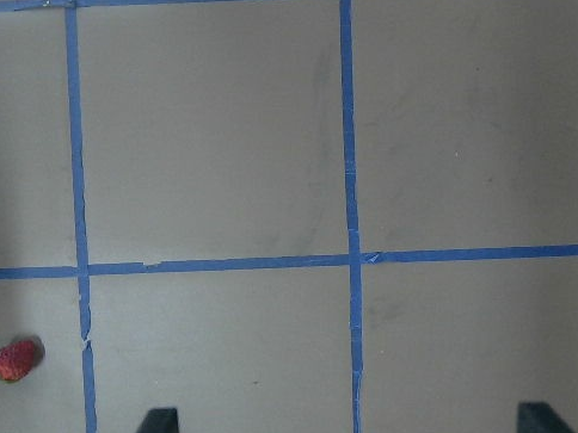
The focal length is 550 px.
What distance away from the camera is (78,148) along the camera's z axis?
49.5 centimetres

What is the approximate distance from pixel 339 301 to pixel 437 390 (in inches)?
4.74

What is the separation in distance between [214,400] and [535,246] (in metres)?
0.319

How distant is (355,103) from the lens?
487 mm

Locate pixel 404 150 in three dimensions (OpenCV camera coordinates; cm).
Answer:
(10.2, -5.8, 48.8)

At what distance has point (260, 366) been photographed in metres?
0.499

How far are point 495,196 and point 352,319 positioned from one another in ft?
0.548

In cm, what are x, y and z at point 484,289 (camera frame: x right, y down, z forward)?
(17.5, 6.5, 49.1)

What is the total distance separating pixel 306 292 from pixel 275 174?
10.9 centimetres

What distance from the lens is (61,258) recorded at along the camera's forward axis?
0.499 meters

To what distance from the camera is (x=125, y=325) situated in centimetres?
50.0

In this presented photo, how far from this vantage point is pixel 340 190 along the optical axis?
491mm

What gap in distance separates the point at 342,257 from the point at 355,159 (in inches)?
3.45

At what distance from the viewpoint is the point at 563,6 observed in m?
0.478

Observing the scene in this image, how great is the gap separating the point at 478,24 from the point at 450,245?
195 mm

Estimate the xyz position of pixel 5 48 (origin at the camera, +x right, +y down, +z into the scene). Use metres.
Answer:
(-0.249, -0.148, 0.493)

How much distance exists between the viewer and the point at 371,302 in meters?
0.494

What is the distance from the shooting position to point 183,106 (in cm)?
49.1
